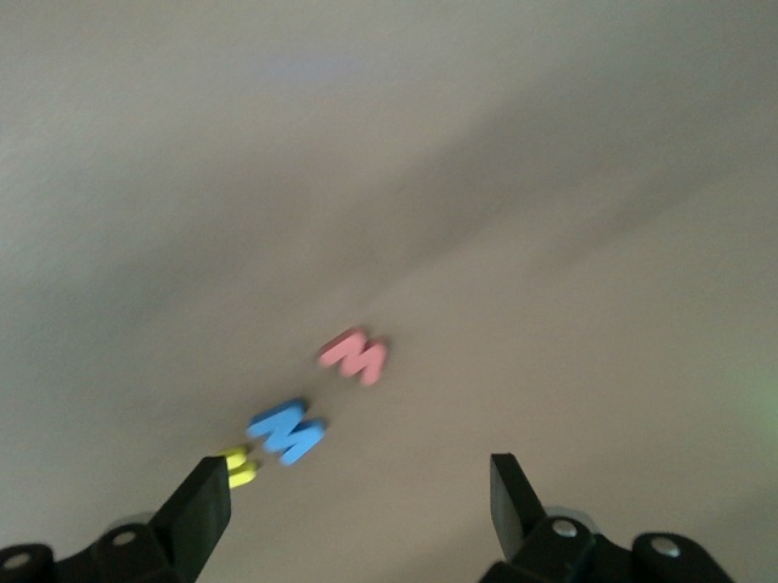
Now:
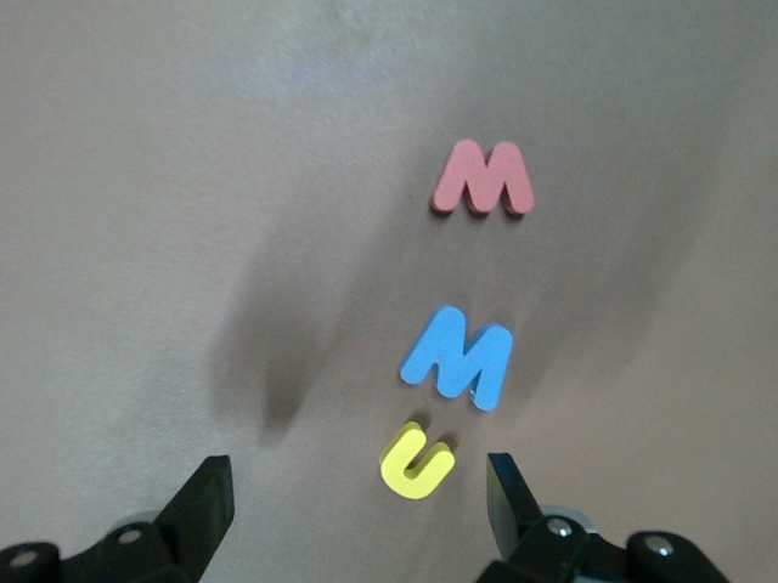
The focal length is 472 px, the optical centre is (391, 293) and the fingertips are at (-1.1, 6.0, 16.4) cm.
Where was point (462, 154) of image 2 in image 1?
[348, 343]
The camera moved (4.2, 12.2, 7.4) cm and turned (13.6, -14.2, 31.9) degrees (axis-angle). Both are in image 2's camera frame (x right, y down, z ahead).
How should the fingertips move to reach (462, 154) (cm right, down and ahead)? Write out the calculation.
In image 1: (348, 343)
Lens distortion: small
With the camera's turn undone = (348, 343) rotated by (-13.6, 14.2, -31.9) degrees = (529, 441)
Disparity in y = 441 - 154 = 287 px
Pixels from centre = 441 - 293 = 148 px
Depth = (focal length * move down - pixels from centre * move ahead) / disparity = (472 * 12.2 - 148 * 7.4) / 287 = (5758.4 - 1095.2) / 287 = 4663.2 / 287 = 16.2 cm
Right of the camera = (x - centre x) * depth / focal length = (462 - 391) * 16.2 / 472 = 2.4 cm
Down from the camera = (y - centre y) * depth / focal length = (154 - 293) * 16.2 / 472 = -4.8 cm
From the fingertips = (right, down, depth) - fingertips = (2.4, -4.8, 16.2) - (-1.1, 6.0, 16.4) = (3.5, -10.8, -0.2) cm
Between the fingers? no
